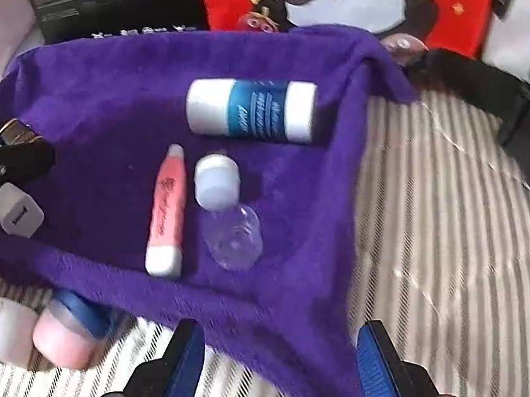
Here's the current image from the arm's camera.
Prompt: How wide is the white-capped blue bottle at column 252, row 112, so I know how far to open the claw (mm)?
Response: Approximately 35 millimetres.

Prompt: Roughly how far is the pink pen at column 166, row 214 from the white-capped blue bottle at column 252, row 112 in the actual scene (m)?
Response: That's roughly 0.074 metres.

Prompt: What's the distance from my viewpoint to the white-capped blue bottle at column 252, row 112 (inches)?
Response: I'd say 8.3 inches.

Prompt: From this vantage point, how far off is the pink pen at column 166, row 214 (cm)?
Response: It's 19.3 centimetres away.

